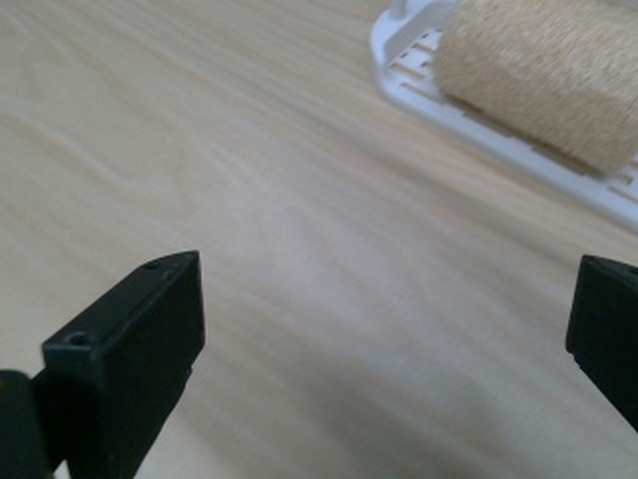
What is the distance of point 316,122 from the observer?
18.7cm

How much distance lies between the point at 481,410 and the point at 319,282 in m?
0.064

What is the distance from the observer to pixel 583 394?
126 millimetres

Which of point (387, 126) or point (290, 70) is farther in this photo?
point (290, 70)

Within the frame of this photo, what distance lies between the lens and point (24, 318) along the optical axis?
150 mm

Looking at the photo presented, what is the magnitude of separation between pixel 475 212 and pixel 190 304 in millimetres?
114

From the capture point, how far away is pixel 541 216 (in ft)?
0.514

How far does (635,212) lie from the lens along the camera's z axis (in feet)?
0.493

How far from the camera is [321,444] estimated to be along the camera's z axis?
125 millimetres

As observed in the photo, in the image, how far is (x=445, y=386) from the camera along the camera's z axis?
130 millimetres

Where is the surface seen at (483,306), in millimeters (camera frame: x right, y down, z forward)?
(55, 22, 141)

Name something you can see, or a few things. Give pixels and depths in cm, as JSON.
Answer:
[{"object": "roll", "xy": [567, 80], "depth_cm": 14.4}]

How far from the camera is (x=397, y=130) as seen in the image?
0.182 m

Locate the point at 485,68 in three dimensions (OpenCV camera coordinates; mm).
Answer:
(62, -64, 158)

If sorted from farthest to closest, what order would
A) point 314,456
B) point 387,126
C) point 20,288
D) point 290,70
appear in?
point 290,70 > point 387,126 > point 20,288 > point 314,456

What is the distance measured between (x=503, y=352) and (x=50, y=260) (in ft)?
0.524

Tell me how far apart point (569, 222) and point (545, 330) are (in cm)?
4.5

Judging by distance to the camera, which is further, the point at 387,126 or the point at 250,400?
the point at 387,126
